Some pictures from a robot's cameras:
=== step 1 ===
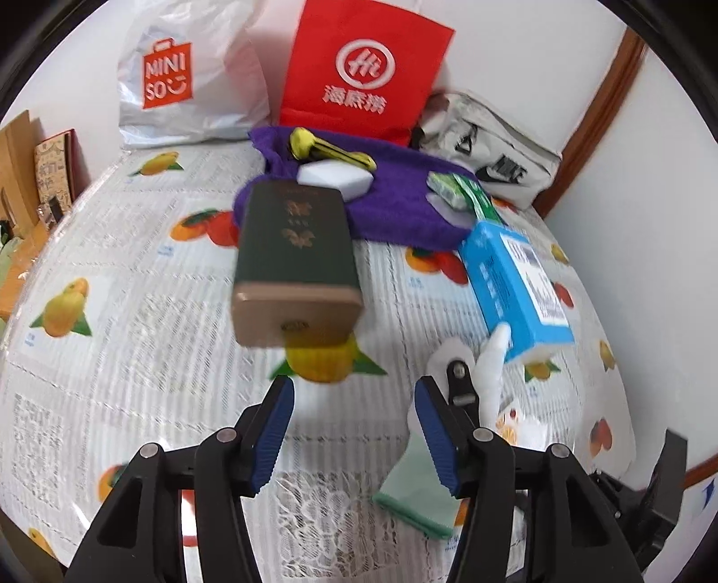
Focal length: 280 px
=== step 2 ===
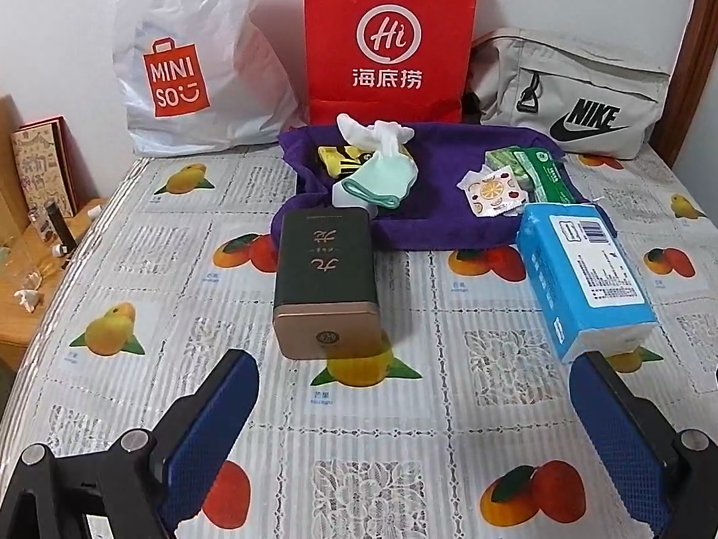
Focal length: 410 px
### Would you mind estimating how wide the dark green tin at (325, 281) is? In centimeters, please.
7.7 centimetres

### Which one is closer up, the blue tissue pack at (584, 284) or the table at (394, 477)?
The table

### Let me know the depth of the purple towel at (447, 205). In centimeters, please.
48.0 centimetres

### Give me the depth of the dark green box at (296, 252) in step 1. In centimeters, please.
16.7 centimetres

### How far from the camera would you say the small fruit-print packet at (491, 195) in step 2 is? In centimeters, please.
48.2 centimetres

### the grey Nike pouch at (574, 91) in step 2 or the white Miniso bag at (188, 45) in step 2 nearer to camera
The white Miniso bag

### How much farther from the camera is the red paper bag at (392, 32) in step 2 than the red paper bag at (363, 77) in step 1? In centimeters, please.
18.6 centimetres

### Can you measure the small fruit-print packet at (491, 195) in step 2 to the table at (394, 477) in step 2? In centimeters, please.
33.5 centimetres

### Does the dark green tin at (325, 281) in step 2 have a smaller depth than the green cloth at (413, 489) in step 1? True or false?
False

